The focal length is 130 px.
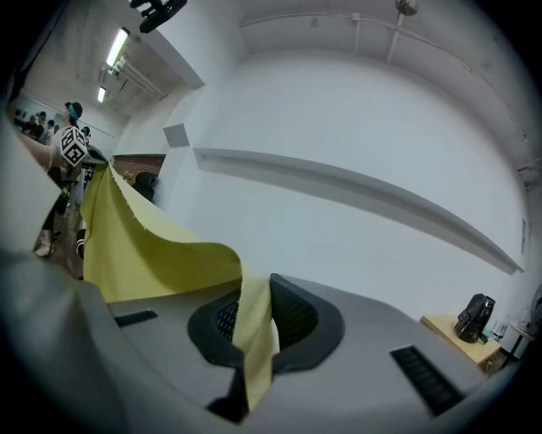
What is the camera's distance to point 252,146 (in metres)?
0.771

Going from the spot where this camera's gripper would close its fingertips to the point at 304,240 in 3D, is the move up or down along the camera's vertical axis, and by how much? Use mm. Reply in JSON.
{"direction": "down", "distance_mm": 101}

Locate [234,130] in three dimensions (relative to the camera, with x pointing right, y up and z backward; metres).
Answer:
(-0.276, 0.639, -0.836)

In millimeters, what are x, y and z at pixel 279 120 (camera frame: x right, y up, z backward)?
(59, 631, -740)

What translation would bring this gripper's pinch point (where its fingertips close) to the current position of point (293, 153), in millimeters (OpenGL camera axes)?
(136, 408, -584)

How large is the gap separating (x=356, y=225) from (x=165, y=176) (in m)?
1.610

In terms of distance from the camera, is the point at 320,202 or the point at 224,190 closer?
the point at 320,202

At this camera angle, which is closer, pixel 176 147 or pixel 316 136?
pixel 316 136

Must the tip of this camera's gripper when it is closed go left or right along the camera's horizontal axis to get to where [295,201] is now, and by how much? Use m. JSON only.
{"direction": "right", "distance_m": 0.167}

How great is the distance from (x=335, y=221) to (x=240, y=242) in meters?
0.660

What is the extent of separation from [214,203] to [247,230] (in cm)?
38.1

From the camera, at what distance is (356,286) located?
2.107 ft

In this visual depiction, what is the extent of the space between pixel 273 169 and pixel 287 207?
294 mm

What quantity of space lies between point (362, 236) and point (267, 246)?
605 mm

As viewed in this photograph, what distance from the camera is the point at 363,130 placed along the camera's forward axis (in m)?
0.587

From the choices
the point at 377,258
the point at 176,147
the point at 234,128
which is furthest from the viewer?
the point at 176,147

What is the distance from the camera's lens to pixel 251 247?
87.1 cm

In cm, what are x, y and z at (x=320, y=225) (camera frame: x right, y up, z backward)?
(30.2, -6.4, -75.0)

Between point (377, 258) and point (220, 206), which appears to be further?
point (220, 206)

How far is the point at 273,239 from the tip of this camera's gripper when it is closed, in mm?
735

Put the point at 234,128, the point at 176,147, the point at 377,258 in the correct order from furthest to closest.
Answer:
the point at 176,147 > the point at 234,128 > the point at 377,258

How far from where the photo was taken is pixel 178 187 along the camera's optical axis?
3.191 feet

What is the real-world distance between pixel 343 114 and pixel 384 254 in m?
0.915

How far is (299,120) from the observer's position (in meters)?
0.703

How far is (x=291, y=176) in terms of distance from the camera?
0.834 meters

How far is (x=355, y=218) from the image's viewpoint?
27.16 inches

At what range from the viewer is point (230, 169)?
3.261 ft
